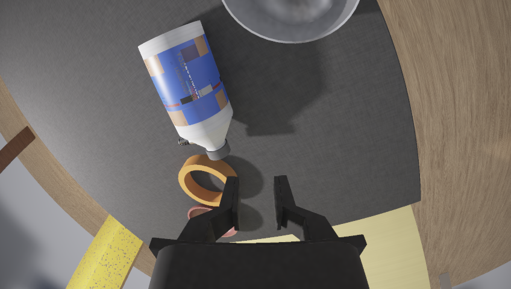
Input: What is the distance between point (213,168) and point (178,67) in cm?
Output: 17.0 cm
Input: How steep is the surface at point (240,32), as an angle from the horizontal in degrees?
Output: 0 degrees
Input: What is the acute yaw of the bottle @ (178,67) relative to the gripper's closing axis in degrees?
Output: 75 degrees
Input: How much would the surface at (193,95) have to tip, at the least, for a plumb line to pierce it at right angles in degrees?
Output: 32 degrees
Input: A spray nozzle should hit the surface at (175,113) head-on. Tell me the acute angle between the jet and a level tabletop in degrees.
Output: 76 degrees
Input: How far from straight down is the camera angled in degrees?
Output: 39 degrees
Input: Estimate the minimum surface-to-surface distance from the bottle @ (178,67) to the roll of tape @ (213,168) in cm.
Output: 3.8 cm
